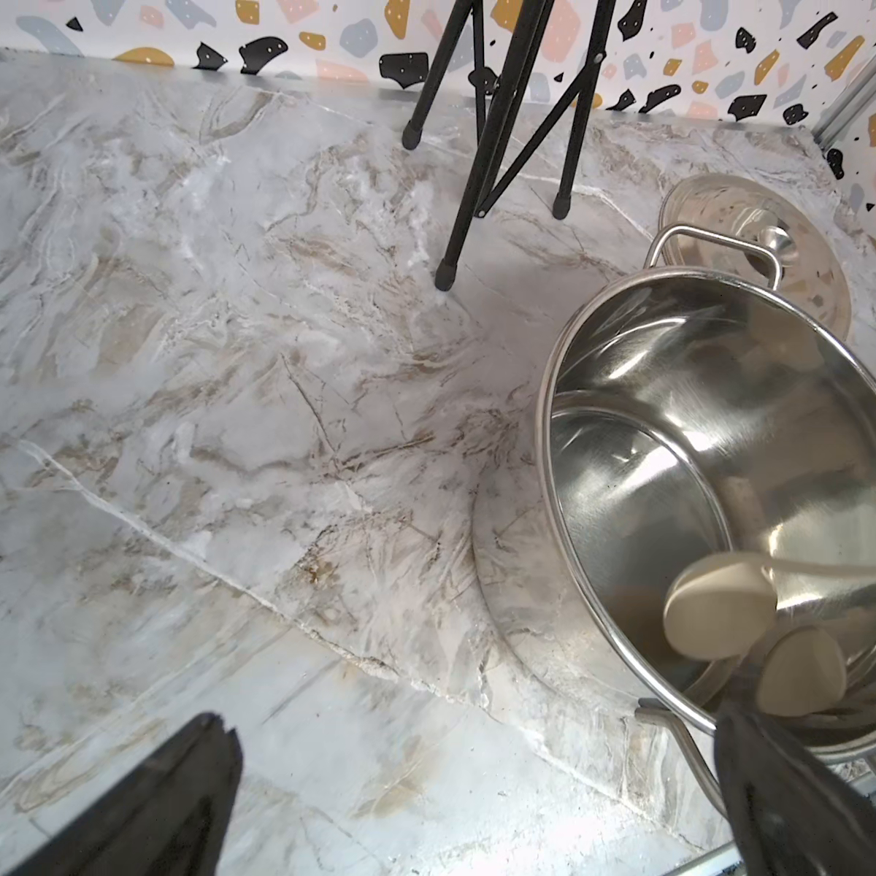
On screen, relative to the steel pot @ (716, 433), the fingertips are lower.
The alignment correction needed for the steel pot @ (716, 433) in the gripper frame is 21 cm to the right and 9 cm down.
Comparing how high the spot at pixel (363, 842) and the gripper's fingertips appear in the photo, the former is lower.
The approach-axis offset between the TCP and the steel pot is 33 cm.
